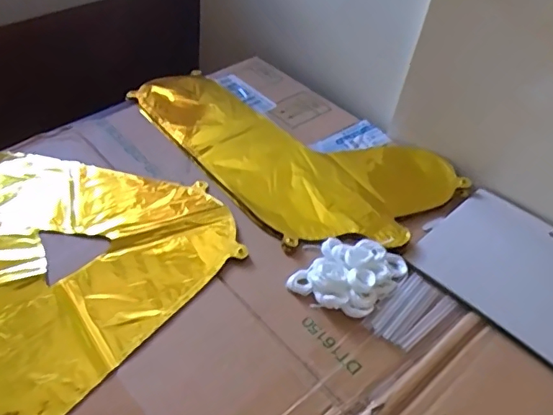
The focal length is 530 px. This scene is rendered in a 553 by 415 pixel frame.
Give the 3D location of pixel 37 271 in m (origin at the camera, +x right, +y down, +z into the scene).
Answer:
(-0.232, 0.062, 0.494)

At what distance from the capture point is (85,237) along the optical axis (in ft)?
1.750

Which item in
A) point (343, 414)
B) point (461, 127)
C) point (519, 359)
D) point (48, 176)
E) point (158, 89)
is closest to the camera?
point (343, 414)

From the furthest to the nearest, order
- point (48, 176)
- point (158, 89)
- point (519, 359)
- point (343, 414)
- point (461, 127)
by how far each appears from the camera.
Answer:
1. point (158, 89)
2. point (461, 127)
3. point (48, 176)
4. point (519, 359)
5. point (343, 414)

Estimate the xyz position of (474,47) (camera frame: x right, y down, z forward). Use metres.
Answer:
(0.214, -0.176, 0.607)

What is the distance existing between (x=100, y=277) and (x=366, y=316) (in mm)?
252

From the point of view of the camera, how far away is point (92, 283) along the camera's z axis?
0.489 meters

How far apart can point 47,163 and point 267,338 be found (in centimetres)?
34.0

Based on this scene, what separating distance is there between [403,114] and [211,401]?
42.8 cm

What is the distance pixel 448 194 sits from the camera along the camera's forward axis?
646 millimetres

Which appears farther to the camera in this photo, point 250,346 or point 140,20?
point 140,20

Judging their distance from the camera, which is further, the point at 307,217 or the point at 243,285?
the point at 307,217

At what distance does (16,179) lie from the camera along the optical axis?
1.923 ft

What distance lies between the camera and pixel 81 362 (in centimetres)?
43.8

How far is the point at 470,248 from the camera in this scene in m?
0.594

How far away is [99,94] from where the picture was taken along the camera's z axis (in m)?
1.131

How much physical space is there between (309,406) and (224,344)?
8.7cm

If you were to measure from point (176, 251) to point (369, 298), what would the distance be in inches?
7.55

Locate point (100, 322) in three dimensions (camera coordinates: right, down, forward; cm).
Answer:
(-15.7, 10.2, 46.2)

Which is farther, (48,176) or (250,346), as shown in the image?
(48,176)

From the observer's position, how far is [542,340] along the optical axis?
1.722 feet

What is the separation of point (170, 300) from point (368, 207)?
0.252 m

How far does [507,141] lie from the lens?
645 millimetres
